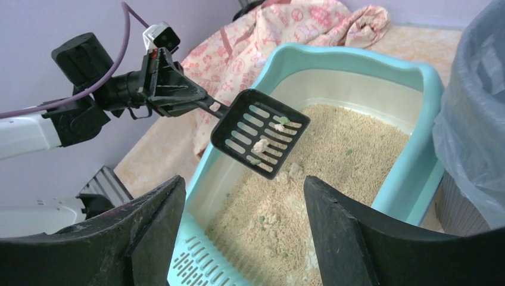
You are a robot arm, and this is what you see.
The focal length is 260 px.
The scoop @ (260, 122), relative to the gripper: left side or right side? Answer in a sentence.

Aligning the TCP with the scoop @ (260, 122) requires a shift to the right.

After a 9 centimeters push forward along its pointing axis, is the end effector still shy of the scoop @ (260, 122)?

yes

